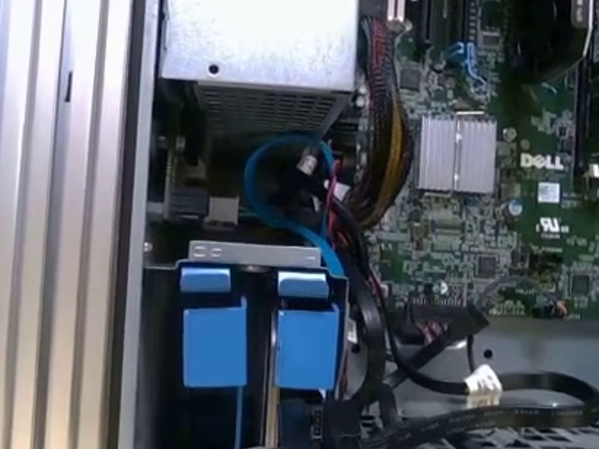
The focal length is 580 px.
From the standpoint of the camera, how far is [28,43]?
33.9cm

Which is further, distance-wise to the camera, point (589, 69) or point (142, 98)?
point (589, 69)

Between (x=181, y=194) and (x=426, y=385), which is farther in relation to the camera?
(x=426, y=385)

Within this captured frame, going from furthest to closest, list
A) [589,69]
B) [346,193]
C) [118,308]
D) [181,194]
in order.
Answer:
1. [589,69]
2. [346,193]
3. [181,194]
4. [118,308]

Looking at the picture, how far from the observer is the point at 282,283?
18.8 centimetres

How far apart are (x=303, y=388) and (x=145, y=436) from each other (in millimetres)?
74

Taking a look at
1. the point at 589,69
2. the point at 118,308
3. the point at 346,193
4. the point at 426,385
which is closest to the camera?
the point at 118,308

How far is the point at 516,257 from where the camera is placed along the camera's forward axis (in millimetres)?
342

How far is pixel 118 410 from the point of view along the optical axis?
0.572 ft

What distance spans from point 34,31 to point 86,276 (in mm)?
150

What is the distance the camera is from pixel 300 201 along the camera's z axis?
26.0cm

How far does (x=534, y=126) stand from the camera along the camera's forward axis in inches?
13.61

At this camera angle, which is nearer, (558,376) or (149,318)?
(149,318)

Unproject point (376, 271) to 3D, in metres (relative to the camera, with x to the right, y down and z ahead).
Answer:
(0.044, 0.027, 0.333)

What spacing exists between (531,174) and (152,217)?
240 mm

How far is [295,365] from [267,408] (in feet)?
0.068

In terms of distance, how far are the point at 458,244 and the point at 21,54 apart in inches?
11.10

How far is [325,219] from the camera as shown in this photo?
9.83 inches

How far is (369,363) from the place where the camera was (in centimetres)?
22.8

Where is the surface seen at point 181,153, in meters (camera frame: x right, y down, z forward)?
(-0.044, -0.026, 0.212)

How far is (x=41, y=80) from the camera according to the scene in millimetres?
339

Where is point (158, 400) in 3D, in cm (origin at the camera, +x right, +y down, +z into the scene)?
(-5.7, 7.1, 22.8)

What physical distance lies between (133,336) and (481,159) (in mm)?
231
